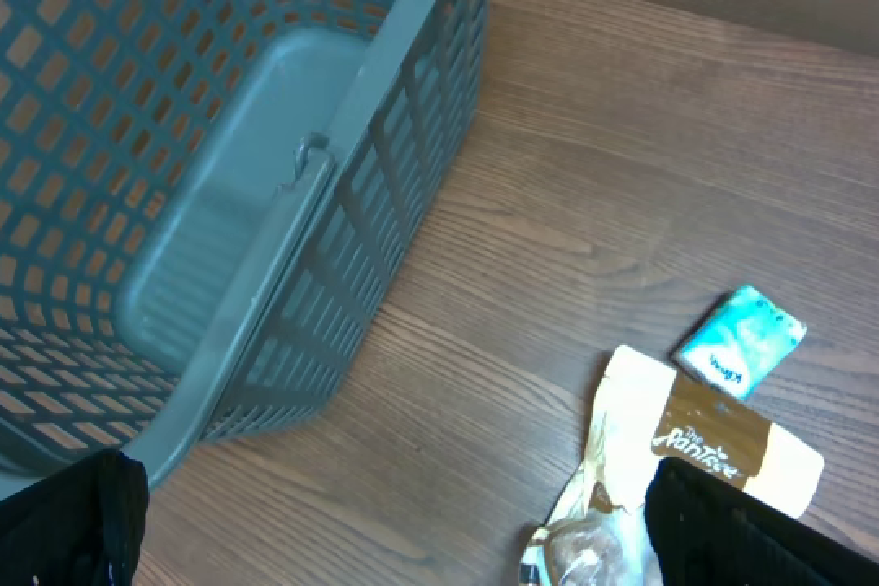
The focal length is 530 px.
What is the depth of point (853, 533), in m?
0.359
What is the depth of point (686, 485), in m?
0.084
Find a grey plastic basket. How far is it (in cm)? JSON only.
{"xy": [161, 212], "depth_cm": 49.4}
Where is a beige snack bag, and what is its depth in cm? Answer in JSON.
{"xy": [629, 411], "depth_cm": 36.7}
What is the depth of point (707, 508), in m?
0.078
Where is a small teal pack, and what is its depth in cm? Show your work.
Location: (743, 341)
Opposite edges: (704, 382), (775, 305)
Span in pixels = √((775 − 704)² + (382 − 305)²) = 105 px
Physical span ≈ 7.6 cm
Depth = focal length × physical span ÷ span in pixels = 530 × 7.6 ÷ 105 = 38.4 cm
